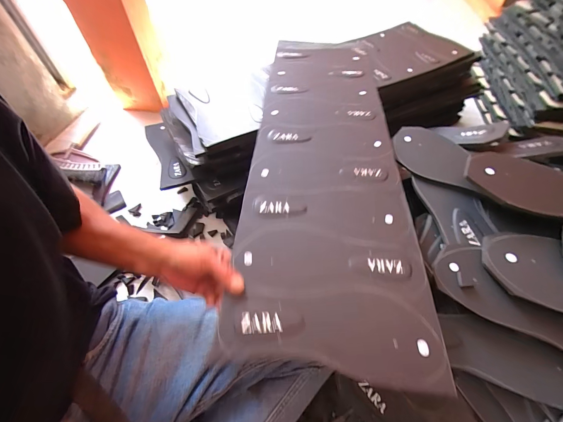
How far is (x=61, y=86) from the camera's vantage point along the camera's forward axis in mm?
945

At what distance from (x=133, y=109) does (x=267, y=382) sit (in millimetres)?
1021

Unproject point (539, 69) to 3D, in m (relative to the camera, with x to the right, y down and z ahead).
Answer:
(0.688, -0.379, 0.714)

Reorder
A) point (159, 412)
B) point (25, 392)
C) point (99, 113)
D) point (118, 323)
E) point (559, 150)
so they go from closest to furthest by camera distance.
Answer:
point (25, 392) → point (159, 412) → point (118, 323) → point (559, 150) → point (99, 113)

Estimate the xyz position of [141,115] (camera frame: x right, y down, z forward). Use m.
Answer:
(-0.515, -0.355, 0.988)

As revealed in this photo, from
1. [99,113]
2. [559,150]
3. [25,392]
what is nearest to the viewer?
[25,392]

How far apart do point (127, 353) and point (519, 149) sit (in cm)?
76.0

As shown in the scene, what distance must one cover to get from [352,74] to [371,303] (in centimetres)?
55.0

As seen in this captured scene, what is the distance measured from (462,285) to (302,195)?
266mm

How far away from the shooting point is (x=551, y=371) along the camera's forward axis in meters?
0.34

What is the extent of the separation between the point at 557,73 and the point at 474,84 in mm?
171

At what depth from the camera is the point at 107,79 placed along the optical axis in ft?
3.04

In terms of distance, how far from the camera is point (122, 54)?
0.85 metres

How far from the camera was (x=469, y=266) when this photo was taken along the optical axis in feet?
1.29

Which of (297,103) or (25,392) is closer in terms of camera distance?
(25,392)

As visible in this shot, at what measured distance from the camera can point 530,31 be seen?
77.7cm

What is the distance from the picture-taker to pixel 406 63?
68.6 centimetres

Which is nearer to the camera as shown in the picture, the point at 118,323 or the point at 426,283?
the point at 426,283

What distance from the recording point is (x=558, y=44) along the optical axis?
689mm

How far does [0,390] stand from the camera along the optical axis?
271mm

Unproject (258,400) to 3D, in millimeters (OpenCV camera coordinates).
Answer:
(-32, 265, 374)

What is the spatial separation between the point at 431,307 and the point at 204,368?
12.14 inches
